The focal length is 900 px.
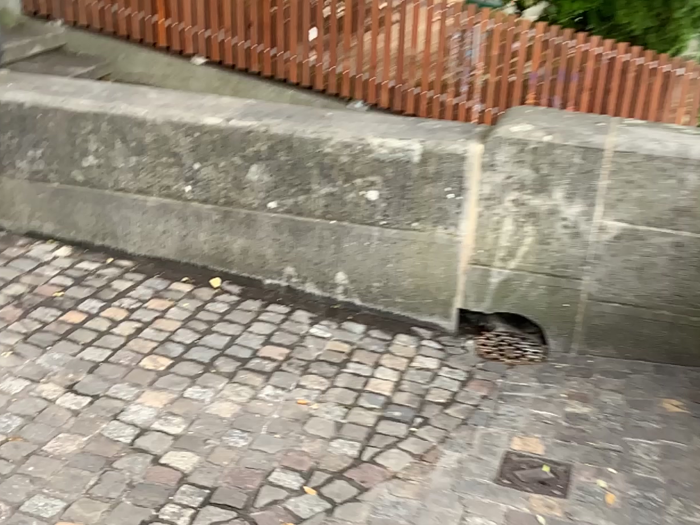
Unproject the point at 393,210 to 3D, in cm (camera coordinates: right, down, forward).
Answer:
(17, -20, 344)

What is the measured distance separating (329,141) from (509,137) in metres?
0.67

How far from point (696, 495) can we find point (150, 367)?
171 cm

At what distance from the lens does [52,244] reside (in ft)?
12.5

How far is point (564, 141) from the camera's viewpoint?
3.21 meters

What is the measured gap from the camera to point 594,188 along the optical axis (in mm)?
3218

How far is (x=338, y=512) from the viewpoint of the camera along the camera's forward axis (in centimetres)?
231

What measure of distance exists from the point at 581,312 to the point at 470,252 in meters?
0.48

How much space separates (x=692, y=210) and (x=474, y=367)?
0.94 metres

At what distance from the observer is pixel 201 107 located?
3.73 metres

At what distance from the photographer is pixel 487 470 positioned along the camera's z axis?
254cm

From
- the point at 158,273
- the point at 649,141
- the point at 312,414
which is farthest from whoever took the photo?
the point at 158,273

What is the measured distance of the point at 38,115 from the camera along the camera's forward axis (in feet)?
12.2

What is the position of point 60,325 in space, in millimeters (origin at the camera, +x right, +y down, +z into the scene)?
(-987, 215, 3136)

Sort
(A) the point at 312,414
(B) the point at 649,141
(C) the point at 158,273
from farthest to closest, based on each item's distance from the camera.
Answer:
(C) the point at 158,273 > (B) the point at 649,141 > (A) the point at 312,414

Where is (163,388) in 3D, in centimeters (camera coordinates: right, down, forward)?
(-58, 39, 283)

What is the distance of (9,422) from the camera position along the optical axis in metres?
2.56

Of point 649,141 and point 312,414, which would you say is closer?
point 312,414

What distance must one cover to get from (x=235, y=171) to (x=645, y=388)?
68.2 inches

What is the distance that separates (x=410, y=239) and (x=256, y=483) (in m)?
1.34

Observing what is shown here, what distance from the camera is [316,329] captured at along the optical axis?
3.36 metres

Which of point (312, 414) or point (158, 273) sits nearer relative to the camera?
point (312, 414)
